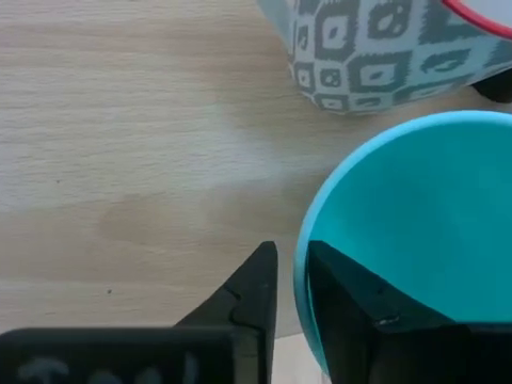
> How should the gripper move sideways to get away from the white mug at (385,53): to the left or to the right?
Left.
> Work out the camera-relative left/right, up/down and forward/back move that takes the turquoise mug at (449,213) to the spot where the white mug at (385,53) is. In centimeters, please.
Left by 3.2 centimetres, then up by 4.9 centimetres, then back by 2.4 centimetres.
